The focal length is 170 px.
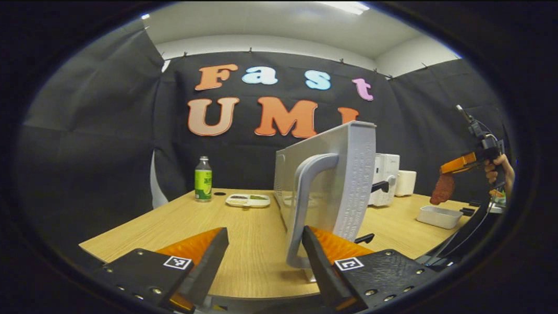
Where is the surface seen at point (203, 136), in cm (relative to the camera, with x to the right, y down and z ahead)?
(-43.0, -14.0, 88.0)

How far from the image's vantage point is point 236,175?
0.89 metres

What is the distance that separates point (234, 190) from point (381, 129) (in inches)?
41.95

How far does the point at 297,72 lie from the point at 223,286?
1187 mm

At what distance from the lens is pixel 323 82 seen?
3.243ft

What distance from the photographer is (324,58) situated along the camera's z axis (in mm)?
1040

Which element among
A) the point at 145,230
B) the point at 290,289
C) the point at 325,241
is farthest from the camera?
the point at 145,230

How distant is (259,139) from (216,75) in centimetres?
56.0

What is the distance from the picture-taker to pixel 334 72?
101.5 centimetres

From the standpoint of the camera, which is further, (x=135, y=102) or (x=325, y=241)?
(x=135, y=102)

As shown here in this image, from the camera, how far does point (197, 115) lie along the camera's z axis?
0.87 metres

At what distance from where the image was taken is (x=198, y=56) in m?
0.88

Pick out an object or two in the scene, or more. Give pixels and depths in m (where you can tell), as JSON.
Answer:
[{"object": "handle", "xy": [304, 203], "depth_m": 0.136}, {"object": "white dish", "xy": [440, 216]}, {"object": "meat", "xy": [443, 188]}]

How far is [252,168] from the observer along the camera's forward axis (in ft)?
2.96

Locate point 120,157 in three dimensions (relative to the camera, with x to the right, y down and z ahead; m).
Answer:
(-0.769, -0.013, 0.536)

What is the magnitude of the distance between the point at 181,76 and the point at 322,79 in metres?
0.95

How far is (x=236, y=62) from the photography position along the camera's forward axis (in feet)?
3.00
